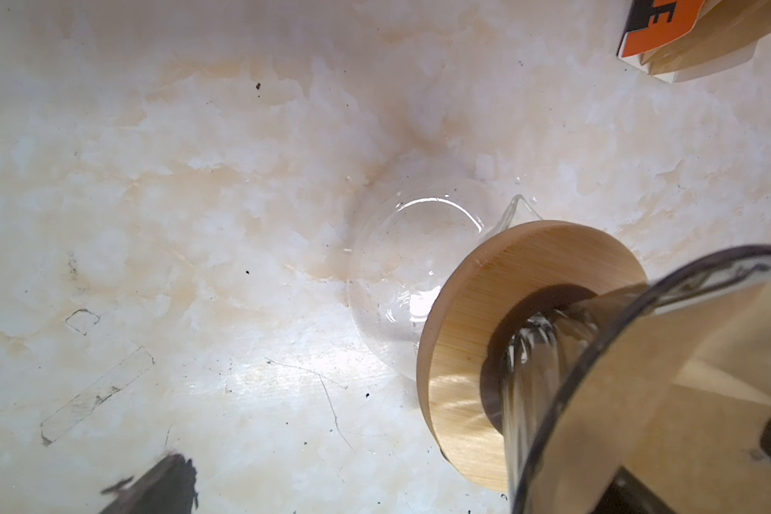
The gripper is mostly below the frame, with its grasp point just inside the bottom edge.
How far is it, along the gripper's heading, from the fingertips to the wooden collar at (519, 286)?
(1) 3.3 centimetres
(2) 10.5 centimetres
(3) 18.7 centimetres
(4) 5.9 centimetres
(4) 5.9 centimetres
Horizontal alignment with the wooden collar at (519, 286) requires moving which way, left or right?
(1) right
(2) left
(1) right
